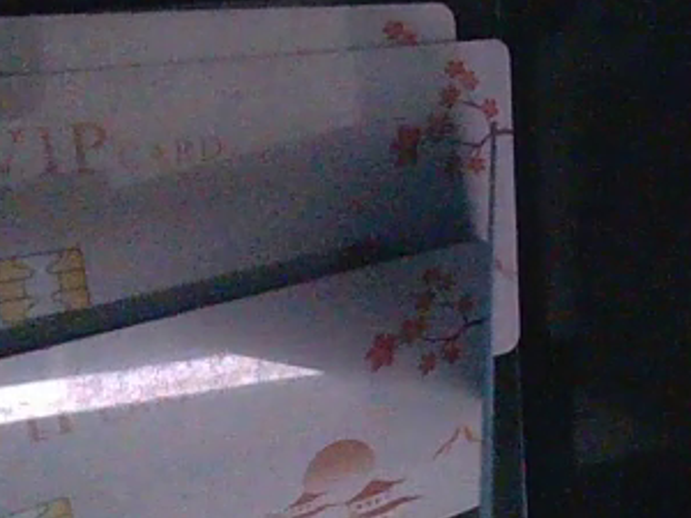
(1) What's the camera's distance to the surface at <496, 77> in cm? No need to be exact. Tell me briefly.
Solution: Roughly 14 centimeters.
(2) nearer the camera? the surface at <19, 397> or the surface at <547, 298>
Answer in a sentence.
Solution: The closer one is the surface at <19, 397>.
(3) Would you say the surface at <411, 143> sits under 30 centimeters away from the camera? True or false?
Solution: True
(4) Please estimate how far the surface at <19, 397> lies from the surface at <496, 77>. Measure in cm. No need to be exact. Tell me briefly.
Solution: Close to 8 centimeters.
